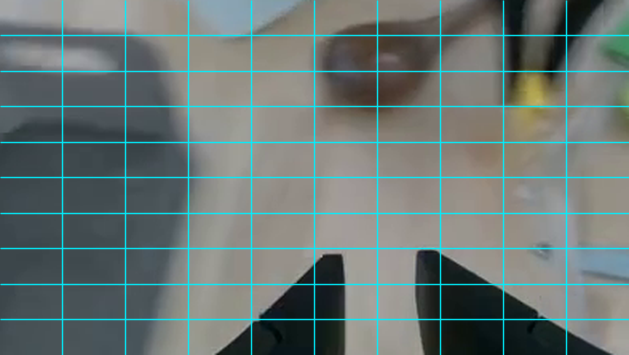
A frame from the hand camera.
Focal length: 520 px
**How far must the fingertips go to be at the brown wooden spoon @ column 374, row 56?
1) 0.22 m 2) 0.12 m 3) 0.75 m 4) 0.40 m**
1

